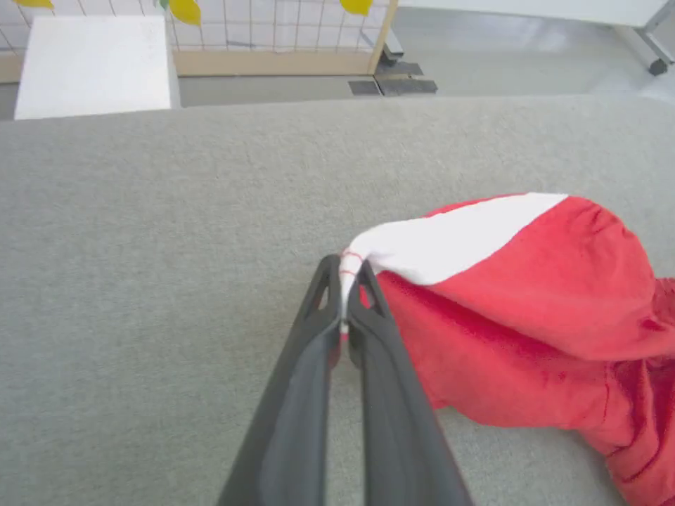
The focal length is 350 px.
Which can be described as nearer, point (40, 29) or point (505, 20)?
point (40, 29)

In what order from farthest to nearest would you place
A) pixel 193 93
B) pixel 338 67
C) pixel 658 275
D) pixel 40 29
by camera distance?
pixel 338 67
pixel 193 93
pixel 40 29
pixel 658 275

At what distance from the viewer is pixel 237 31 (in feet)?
2.220

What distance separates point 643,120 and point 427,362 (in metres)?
0.488

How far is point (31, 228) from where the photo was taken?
0.203 meters

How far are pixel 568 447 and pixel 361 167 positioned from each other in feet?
0.811

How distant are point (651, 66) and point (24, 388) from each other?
6.067ft

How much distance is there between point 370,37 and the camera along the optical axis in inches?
30.26

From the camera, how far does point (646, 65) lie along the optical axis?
4.021ft

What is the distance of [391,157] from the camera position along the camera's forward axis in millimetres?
295

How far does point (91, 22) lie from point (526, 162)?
73.0 cm

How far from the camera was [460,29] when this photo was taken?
1061 mm

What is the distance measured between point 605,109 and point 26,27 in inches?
36.62

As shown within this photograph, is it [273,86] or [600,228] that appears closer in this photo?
[600,228]

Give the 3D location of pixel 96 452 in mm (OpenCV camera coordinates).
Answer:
(-121, 101, 168)

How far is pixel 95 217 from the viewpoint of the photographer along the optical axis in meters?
0.215

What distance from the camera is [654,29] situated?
3.857 feet

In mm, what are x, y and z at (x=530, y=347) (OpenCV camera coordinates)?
(113, 55, 203)

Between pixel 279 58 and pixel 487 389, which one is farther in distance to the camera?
pixel 279 58

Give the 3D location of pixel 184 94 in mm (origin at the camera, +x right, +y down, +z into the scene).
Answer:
(-338, -351, 730)

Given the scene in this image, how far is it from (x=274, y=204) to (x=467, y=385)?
169 mm

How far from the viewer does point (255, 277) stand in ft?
0.725

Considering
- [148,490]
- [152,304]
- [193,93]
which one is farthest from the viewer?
[193,93]
